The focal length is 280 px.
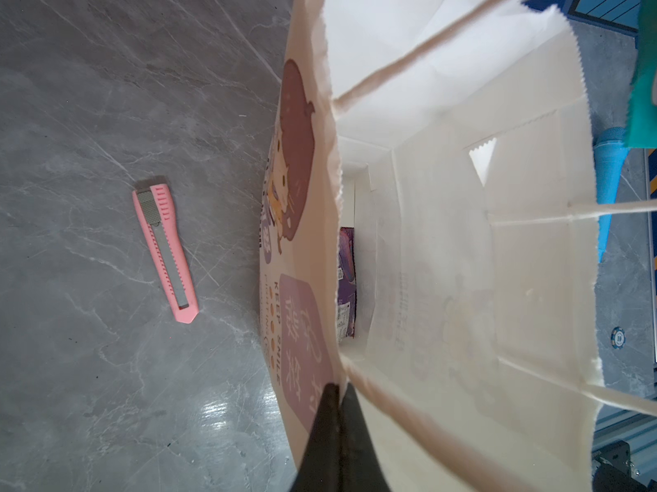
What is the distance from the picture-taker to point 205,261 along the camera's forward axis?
324 millimetres

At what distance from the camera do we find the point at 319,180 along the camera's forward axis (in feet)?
0.303

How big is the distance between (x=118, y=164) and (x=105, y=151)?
1.7cm

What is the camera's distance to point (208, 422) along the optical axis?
12.80 inches

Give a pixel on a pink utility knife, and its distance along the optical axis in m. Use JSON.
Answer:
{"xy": [166, 251], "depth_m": 0.306}

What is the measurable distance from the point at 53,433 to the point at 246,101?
38.2 cm

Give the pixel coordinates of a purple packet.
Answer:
[345,281]

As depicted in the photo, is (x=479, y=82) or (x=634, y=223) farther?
(x=634, y=223)

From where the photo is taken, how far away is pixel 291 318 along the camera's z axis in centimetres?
13.4

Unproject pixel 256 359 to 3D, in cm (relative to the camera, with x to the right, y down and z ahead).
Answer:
(-8.7, 12.7, 33.9)

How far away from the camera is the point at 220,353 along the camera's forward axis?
0.328 meters

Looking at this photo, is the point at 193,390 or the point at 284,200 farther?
the point at 193,390

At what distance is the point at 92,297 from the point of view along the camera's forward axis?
295 mm

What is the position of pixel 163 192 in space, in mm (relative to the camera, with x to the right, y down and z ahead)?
(-175, -53, 302)

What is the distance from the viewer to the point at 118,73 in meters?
0.302

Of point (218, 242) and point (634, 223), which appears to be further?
point (634, 223)

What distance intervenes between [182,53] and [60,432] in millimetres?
393

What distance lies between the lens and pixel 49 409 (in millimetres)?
286

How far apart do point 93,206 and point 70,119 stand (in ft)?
0.281
